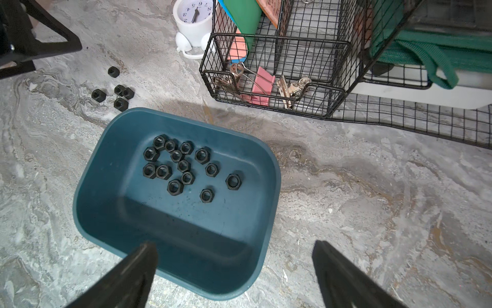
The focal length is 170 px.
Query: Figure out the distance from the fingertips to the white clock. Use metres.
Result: 0.380
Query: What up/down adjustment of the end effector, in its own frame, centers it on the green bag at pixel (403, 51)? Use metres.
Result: 0.094 up
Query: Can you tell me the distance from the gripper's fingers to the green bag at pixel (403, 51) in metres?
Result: 0.230
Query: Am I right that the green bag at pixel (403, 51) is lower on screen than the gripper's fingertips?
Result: no
